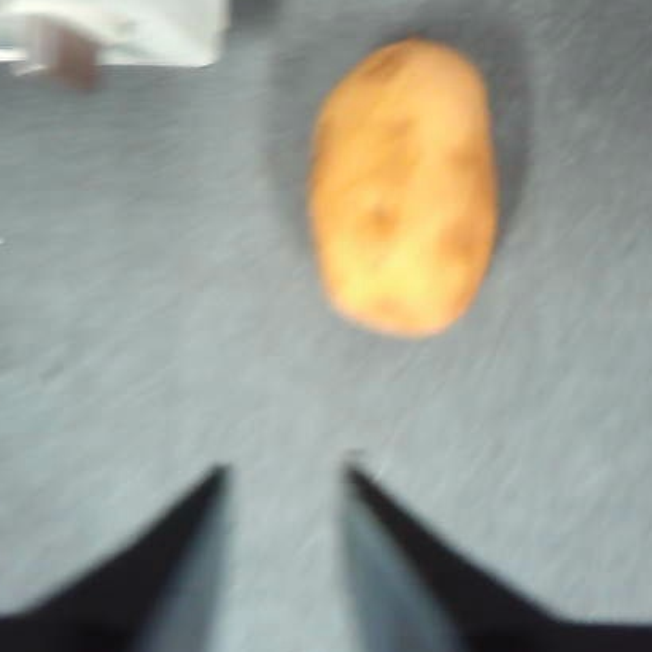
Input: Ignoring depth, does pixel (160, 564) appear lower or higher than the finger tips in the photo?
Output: Lower
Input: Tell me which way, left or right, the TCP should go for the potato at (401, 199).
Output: Right
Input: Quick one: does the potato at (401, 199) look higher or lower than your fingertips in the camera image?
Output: Higher
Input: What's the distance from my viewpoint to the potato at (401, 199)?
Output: 22.0 cm
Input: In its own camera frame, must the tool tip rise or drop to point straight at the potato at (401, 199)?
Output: Up
